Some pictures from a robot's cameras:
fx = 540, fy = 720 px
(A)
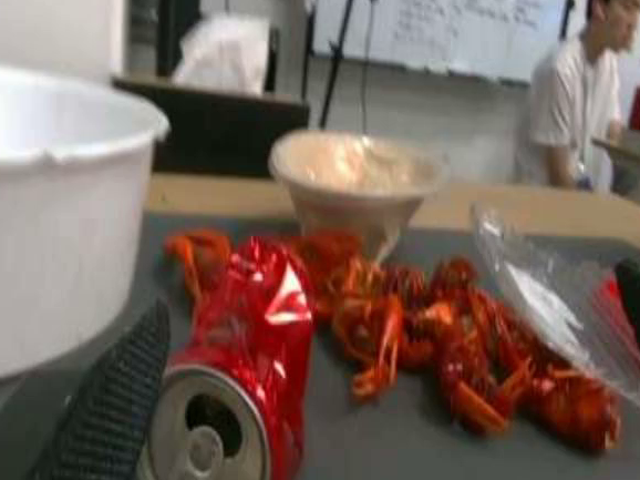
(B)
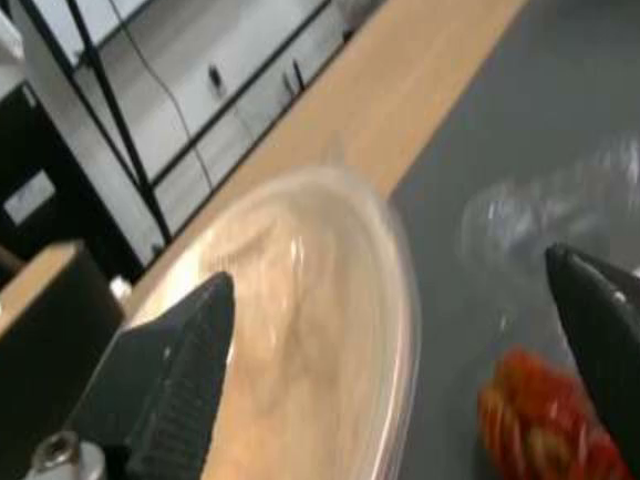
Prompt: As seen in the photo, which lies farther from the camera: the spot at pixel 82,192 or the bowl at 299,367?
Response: spot at pixel 82,192

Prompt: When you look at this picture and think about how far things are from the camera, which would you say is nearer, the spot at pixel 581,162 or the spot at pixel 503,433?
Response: spot at pixel 503,433

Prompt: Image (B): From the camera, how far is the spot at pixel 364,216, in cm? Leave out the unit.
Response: 23.5

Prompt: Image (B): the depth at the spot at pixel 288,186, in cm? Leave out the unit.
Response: 28.1

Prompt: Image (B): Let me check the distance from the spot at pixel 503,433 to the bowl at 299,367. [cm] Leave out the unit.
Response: 9.6

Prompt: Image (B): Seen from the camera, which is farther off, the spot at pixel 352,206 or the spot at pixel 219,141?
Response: spot at pixel 219,141

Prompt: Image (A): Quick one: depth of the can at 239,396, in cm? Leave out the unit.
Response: 19.0

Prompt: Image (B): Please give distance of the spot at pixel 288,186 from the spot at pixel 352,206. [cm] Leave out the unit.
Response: 4.8

